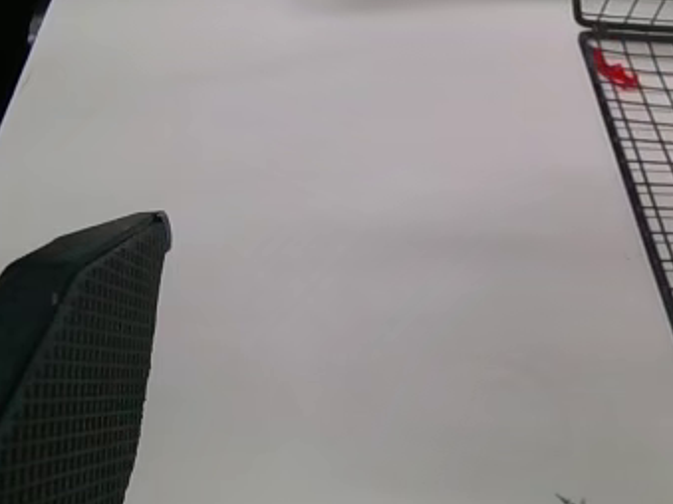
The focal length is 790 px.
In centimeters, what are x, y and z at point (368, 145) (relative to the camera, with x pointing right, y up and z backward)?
(1.2, 4.1, -29.6)

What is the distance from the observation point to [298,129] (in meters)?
0.301

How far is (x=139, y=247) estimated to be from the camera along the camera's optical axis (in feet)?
0.291

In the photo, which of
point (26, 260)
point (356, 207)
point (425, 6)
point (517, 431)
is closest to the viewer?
point (26, 260)

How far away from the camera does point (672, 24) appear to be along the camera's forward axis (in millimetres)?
365

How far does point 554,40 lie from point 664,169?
0.292 ft

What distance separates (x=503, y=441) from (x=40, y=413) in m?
0.172

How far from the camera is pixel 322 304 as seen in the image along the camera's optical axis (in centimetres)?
24.6

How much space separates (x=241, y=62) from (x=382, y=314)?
0.460 feet

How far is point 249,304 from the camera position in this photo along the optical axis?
0.245 m

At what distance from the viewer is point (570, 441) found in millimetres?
220

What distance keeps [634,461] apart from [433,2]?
0.769 ft

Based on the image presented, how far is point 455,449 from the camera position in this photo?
0.711 ft

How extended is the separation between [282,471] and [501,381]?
69 millimetres

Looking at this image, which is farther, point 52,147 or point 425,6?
point 425,6

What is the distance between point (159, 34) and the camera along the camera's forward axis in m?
0.338

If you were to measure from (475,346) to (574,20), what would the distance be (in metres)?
0.199

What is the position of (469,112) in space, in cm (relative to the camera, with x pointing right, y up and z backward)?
(5.4, 5.7, -31.4)

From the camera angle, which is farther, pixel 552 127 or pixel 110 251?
pixel 552 127

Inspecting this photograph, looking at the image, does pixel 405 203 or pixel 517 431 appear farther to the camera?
pixel 405 203

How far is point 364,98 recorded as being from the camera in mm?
316

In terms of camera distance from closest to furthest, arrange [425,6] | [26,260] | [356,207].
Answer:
[26,260], [356,207], [425,6]

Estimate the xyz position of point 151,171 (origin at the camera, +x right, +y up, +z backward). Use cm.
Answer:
(-6.6, 2.9, -28.3)
